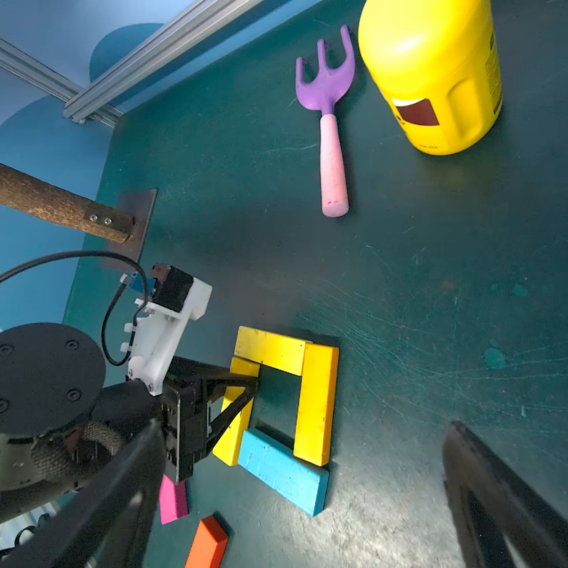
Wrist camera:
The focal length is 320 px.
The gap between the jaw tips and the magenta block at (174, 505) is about 34 cm.
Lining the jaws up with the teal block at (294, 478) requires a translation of 0 cm to the left and 18 cm down.
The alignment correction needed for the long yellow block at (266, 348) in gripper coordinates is 3 cm to the left and 12 cm down.
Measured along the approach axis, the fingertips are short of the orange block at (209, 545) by 10 cm.
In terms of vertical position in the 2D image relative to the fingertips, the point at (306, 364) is further up.
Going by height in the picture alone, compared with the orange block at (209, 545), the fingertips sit higher.
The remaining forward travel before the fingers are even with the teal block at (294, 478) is 11 cm.
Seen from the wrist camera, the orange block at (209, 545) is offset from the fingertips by 8 cm to the left.
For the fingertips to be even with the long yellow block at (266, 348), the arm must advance 19 cm.
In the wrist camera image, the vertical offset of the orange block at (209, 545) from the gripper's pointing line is 27 cm down.
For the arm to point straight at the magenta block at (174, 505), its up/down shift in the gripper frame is 28 cm down.
